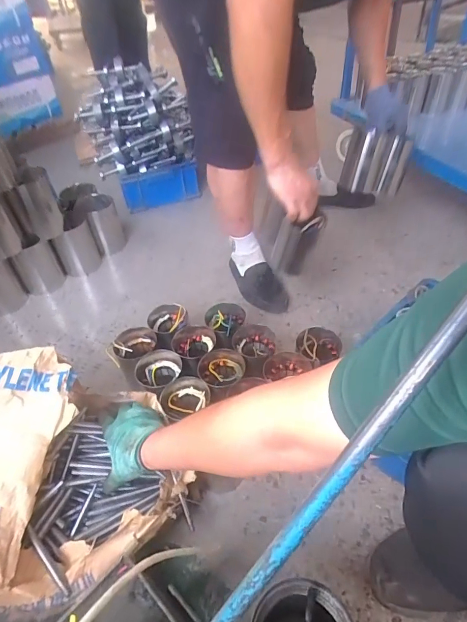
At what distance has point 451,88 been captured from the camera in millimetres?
1263

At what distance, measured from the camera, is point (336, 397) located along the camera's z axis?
319 millimetres

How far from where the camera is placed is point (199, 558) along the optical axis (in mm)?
621

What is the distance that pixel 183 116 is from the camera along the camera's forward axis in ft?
5.170

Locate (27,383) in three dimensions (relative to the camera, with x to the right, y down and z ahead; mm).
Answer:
(-319, 112, 599)

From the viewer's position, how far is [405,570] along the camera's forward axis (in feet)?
1.855

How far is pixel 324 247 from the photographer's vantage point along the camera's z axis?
46.90 inches

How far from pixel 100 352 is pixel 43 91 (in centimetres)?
182.5

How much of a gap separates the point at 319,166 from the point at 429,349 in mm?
1251

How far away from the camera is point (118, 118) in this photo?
1.286 metres

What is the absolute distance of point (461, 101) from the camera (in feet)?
4.161

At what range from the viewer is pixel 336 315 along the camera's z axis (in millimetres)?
1030

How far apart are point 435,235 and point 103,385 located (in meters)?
1.007

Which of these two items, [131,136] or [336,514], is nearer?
[336,514]

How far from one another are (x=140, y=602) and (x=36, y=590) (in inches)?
7.97

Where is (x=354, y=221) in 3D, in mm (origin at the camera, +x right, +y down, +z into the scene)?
(404, -299, 1299)

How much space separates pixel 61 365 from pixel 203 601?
421mm

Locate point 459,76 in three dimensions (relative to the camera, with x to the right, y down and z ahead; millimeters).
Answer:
(735, -762, 1257)

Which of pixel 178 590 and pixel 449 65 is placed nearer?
pixel 178 590

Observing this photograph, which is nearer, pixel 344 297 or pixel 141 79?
pixel 344 297

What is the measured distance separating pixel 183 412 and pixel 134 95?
44.04 inches

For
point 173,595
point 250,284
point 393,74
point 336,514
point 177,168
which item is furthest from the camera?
point 177,168

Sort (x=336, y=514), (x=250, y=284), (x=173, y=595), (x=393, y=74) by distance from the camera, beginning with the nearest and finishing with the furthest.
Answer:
(x=173, y=595), (x=336, y=514), (x=250, y=284), (x=393, y=74)
